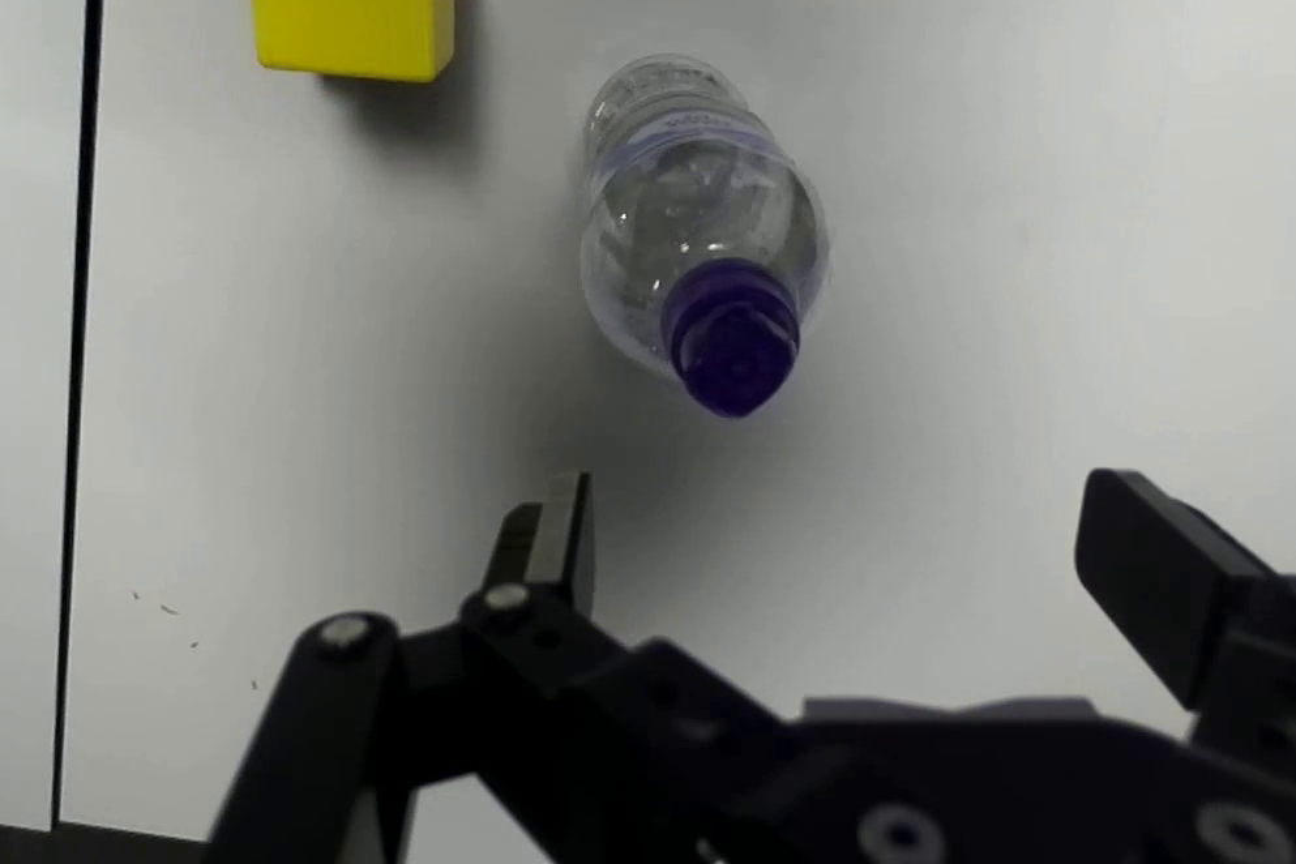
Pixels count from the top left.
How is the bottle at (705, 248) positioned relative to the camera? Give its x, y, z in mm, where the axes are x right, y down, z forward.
13, -37, 230
